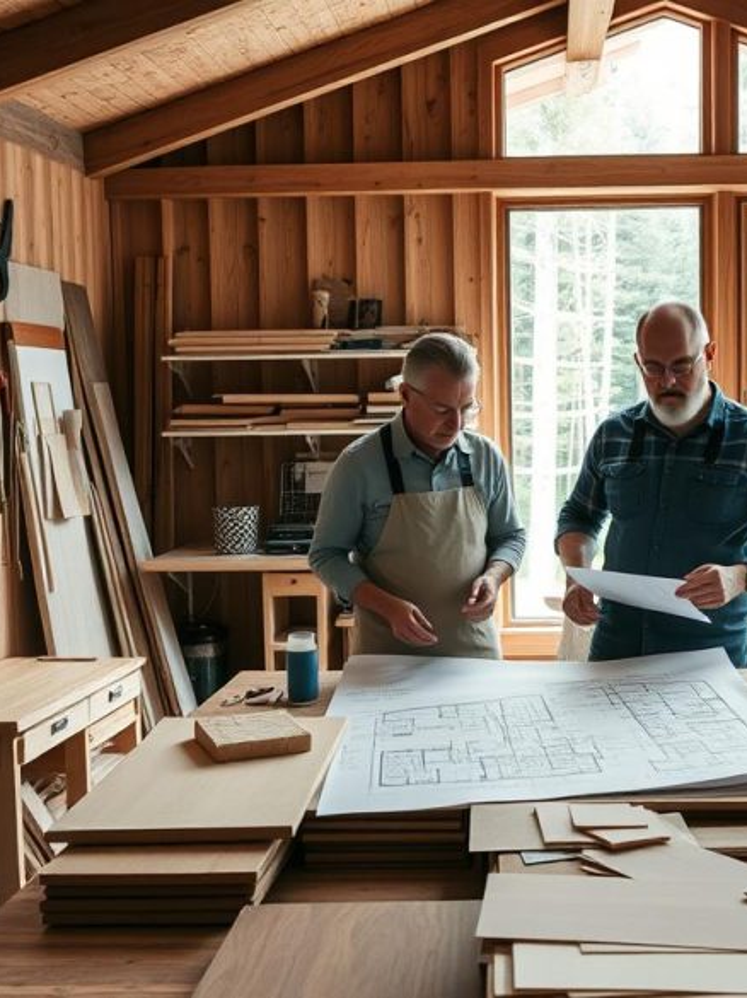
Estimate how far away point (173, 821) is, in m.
1.48
